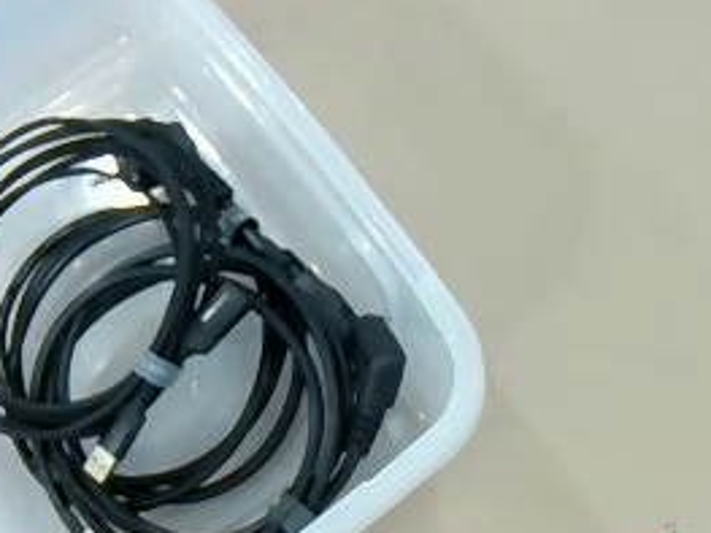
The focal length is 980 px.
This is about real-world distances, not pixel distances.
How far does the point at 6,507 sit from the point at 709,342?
33.1 centimetres

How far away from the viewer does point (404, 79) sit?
1.684 ft

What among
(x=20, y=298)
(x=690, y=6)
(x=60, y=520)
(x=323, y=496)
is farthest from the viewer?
(x=690, y=6)

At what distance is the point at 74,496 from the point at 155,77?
0.24 metres

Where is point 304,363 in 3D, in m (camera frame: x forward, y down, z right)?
(0.416, 0.041, -0.022)

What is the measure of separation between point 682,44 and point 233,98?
0.792 ft

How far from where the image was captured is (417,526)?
0.43 metres

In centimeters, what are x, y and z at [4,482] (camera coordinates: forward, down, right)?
(42.4, 9.8, -16.2)

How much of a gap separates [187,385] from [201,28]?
168mm

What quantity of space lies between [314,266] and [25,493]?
177 mm

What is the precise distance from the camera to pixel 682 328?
0.45 m

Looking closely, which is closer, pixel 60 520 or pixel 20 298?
pixel 60 520

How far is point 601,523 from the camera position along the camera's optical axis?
419mm

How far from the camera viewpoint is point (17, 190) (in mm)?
456

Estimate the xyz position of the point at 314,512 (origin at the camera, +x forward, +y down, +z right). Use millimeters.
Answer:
(405, 104, -17)

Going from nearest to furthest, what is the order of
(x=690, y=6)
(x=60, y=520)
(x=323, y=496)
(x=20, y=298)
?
(x=323, y=496)
(x=60, y=520)
(x=20, y=298)
(x=690, y=6)

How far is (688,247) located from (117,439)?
0.28m

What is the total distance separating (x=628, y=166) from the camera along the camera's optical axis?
478 mm

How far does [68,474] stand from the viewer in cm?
40.4

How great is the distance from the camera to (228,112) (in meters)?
0.49

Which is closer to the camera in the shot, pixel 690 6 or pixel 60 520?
pixel 60 520

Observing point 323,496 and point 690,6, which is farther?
point 690,6

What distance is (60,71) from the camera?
1.722ft
